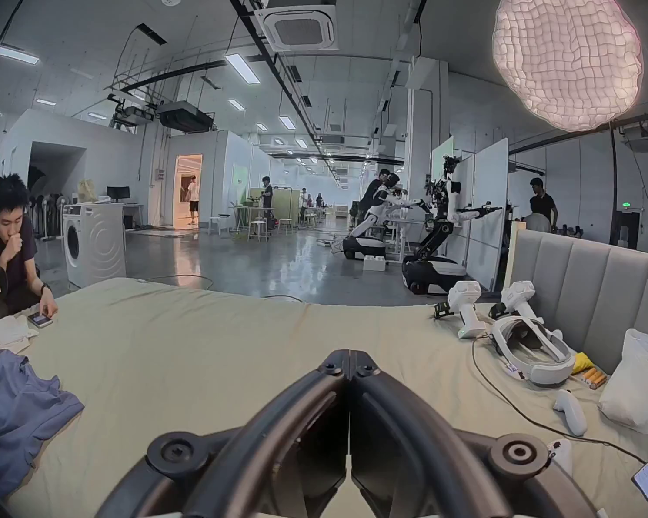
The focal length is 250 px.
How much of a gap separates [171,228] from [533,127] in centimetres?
1116.0

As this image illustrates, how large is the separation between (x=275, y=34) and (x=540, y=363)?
403.5 cm

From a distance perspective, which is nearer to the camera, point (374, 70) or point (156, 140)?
point (374, 70)

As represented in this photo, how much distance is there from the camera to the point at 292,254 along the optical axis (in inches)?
169.11

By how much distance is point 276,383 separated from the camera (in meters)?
0.504

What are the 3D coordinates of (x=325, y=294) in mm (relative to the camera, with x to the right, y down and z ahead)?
(8, 367, 2543)

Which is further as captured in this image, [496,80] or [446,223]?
[496,80]

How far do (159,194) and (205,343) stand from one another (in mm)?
7587

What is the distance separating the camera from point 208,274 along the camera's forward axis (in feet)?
9.647

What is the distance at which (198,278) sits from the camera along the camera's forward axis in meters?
2.746

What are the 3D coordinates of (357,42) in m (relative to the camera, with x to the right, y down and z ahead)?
(0.615, -4.893, 4.126)

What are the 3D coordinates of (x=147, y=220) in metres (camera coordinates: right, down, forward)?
(-5.081, -0.999, 5.915)

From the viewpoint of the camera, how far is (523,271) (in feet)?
2.587

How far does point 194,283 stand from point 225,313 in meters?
2.060

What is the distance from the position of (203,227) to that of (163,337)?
268.75 inches

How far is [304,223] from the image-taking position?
674.2cm

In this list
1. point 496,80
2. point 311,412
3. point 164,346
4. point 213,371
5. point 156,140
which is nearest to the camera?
point 311,412

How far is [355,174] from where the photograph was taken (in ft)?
22.058

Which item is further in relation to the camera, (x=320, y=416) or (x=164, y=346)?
(x=164, y=346)

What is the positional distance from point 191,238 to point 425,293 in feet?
16.842

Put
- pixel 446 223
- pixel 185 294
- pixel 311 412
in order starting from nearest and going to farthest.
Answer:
pixel 311 412, pixel 185 294, pixel 446 223

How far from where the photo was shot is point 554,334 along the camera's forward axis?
0.505 metres

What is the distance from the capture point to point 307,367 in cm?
56.9
